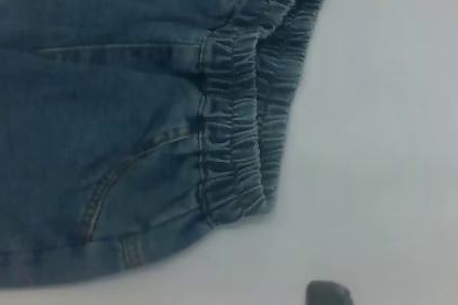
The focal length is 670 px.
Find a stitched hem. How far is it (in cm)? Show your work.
Location: (254, 54)
Edges: (206, 82), (290, 102)
Size in the image = sqrt((290 - 206)**2 + (102 - 82)**2) = 86 px
Physical size ~ 6.8 cm
Depth = focal length * physical size / size in the image = 670 * 6.8 / 86 = 53.0 cm
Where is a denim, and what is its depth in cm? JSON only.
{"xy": [102, 47], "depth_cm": 54.1}
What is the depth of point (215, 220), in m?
0.475
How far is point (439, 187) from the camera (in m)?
0.482
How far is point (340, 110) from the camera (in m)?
0.520
